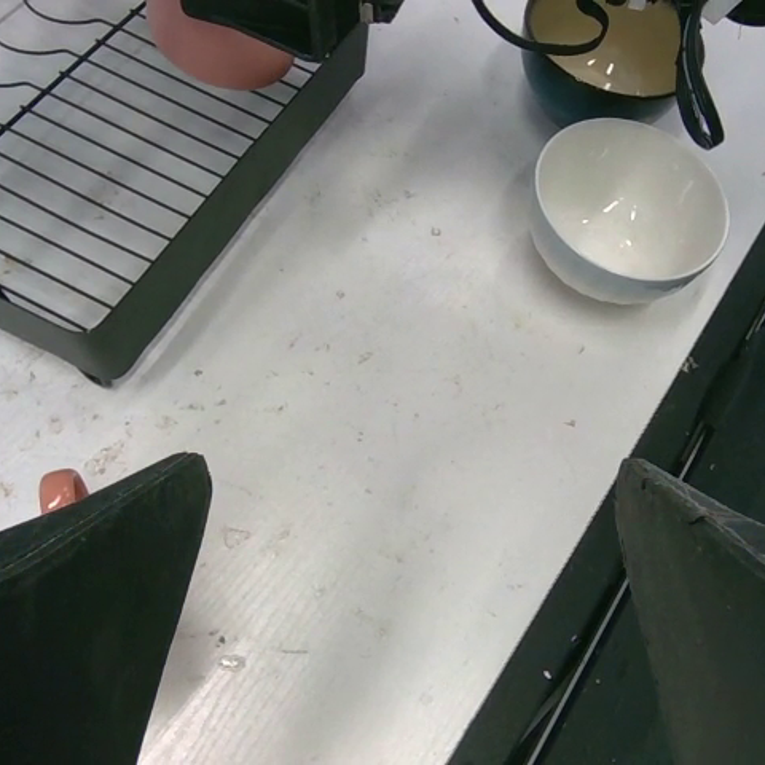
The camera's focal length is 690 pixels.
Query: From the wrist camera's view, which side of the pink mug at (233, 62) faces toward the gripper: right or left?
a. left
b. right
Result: b
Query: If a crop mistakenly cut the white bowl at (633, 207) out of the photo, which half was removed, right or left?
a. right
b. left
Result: a
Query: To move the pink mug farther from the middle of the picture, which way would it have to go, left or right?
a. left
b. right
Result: a
